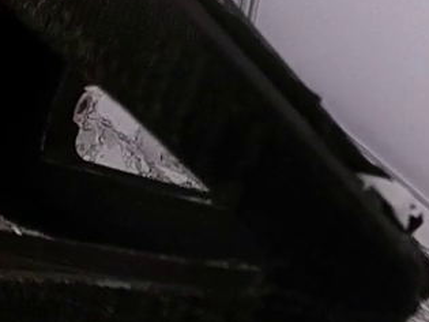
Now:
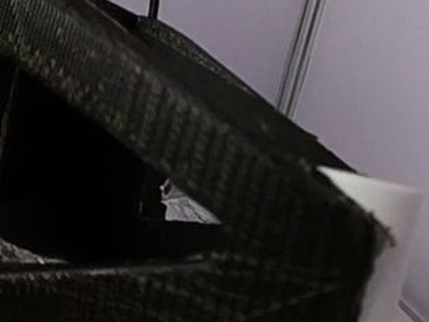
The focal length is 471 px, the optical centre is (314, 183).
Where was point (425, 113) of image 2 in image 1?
out of view
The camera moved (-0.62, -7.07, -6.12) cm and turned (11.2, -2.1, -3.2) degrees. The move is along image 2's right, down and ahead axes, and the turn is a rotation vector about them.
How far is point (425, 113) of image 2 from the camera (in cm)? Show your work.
In image 1: out of view, so can't triangulate
Estimated depth: about 70.5 cm
